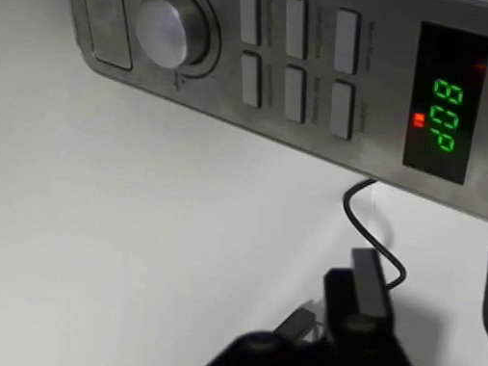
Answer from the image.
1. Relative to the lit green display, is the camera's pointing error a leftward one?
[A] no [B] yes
[B] yes
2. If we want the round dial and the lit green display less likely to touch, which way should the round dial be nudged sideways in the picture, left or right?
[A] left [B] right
[A] left
